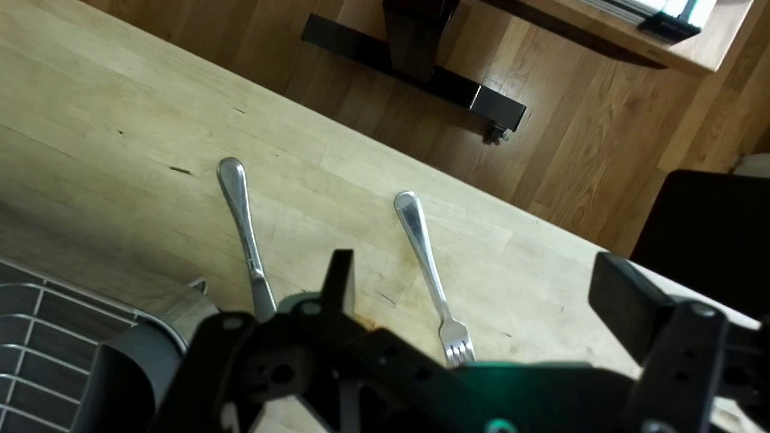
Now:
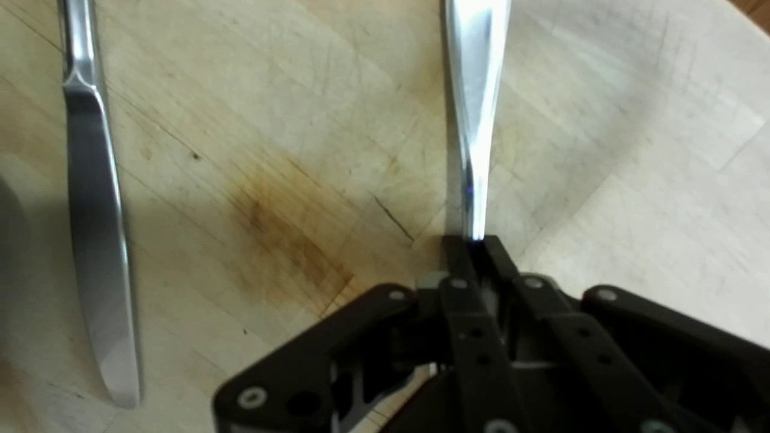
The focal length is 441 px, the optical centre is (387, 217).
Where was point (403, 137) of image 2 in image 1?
[383, 266]
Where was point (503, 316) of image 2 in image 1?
on the gripper
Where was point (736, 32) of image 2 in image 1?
[492, 204]
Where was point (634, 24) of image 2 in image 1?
[456, 209]
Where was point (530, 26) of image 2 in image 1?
[419, 217]
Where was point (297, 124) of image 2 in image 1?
hidden
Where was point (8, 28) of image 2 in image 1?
[223, 258]
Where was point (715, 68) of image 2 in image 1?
[489, 218]
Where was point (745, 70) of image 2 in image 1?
[499, 216]
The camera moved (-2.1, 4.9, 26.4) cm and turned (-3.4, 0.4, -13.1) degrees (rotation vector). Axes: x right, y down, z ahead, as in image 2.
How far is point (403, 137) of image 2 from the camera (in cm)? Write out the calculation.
Match in image 1: (383, 266)
Lens distortion: small
Corrected for the turn = (383, 266) rotated by (3.4, -0.4, 13.1) degrees = (372, 237)
Disparity in y = 237 - 137 = 100 px
Pixels from centre = 237 - 217 = 20 px
Depth = (focal length * move down - pixels from centre * move ahead) / disparity = (441 * 4.9 - 20 * 26.4) / 100 = (2160.9 - 528) / 100 = 1632.9 / 100 = 16.3 cm
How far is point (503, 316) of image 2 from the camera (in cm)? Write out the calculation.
Match in image 1: it moves with the camera, so can't triangulate
Estimated depth ~ 13.6 cm
